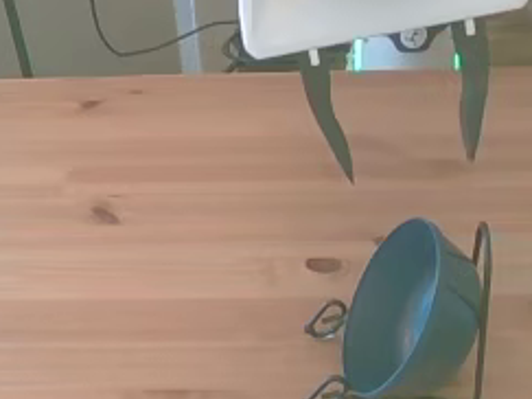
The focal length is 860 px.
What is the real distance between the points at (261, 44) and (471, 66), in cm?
14.5
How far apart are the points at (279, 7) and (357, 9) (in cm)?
5.3
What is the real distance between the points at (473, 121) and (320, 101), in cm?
10.7
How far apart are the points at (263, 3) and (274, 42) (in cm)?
2.7
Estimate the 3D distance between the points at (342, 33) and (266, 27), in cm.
5.2
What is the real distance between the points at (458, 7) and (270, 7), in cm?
12.6
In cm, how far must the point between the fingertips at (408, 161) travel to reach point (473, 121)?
5.4
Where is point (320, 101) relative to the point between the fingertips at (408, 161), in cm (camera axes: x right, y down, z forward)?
-6.3, -4.1, -1.8
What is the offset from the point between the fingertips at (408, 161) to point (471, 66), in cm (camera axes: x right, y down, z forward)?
4.1, -6.5, -2.0
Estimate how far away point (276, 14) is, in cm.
57.5
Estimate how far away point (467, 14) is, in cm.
58.0
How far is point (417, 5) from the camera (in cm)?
57.6
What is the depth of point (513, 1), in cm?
57.7
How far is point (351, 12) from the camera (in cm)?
57.6
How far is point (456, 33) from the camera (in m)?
0.586
